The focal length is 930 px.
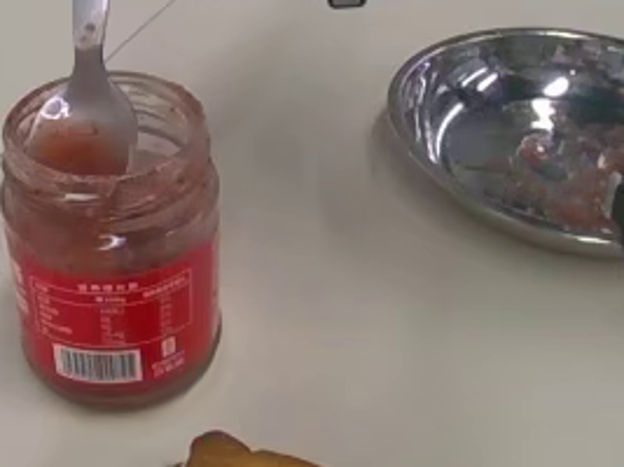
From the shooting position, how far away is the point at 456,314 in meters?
0.29

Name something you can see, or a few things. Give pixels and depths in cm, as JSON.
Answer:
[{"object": "spoon", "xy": [92, 17], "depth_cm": 22.2}, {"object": "round steel dish", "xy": [592, 134], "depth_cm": 36.7}]

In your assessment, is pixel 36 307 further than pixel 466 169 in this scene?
No

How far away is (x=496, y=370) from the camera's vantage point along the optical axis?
10.93 inches

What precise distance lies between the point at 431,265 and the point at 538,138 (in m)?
0.09

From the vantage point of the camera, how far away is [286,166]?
34.5 cm

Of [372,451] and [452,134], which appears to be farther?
[452,134]

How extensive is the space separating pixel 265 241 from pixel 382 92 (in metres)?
0.11

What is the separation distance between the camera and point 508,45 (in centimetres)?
38.1

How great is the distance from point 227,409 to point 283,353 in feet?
0.09

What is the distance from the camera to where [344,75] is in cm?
40.0

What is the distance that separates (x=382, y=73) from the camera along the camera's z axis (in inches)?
15.86

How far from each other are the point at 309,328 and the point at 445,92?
12.5cm

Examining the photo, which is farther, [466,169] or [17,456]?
[466,169]

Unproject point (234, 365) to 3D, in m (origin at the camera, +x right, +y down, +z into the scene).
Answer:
(-0.023, 0.038, 0.272)

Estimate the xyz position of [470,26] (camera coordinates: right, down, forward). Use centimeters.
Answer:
(7.5, -9.8, 44.0)

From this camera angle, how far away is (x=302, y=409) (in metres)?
0.26

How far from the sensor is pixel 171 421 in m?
0.26
